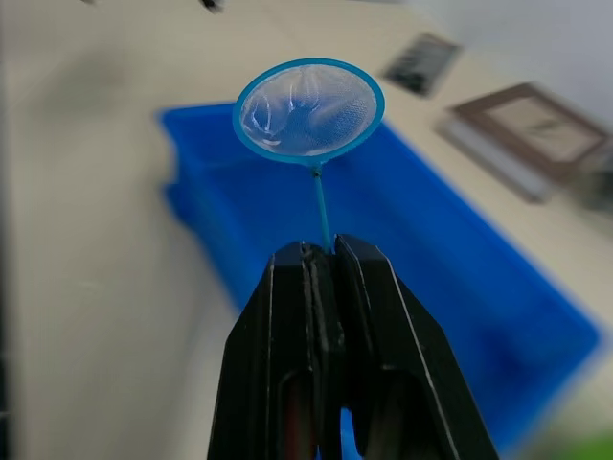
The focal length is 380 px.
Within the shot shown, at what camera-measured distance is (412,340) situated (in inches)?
2.40

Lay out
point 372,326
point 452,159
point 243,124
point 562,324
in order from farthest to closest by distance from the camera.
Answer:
point 452,159 > point 562,324 > point 243,124 > point 372,326

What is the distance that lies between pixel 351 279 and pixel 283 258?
15 mm

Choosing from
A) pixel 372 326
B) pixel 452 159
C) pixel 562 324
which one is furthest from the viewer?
pixel 452 159

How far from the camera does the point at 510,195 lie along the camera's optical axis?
44.0 cm

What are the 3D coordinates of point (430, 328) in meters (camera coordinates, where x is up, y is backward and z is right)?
(-0.017, -0.064, 0.021)

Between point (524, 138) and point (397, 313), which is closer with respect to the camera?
point (397, 313)

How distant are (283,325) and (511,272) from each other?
0.260 meters

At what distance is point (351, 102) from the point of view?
0.177 m

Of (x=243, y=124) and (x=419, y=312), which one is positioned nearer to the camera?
(x=419, y=312)

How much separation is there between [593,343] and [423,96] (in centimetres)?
42.2

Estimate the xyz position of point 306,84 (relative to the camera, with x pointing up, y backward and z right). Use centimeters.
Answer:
(7.0, -18.3, 0.0)

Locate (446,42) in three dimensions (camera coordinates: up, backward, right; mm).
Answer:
(362, -729, 275)

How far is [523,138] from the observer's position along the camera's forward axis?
1.627 ft

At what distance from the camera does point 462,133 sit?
49.6 centimetres

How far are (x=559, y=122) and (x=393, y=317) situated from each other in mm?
620

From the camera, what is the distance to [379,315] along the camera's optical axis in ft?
0.208

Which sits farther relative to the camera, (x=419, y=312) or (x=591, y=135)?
(x=591, y=135)

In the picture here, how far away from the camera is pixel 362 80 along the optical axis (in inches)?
7.07

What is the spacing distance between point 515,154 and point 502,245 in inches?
9.95

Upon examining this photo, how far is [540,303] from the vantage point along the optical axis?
0.260 meters

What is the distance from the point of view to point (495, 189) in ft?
1.454
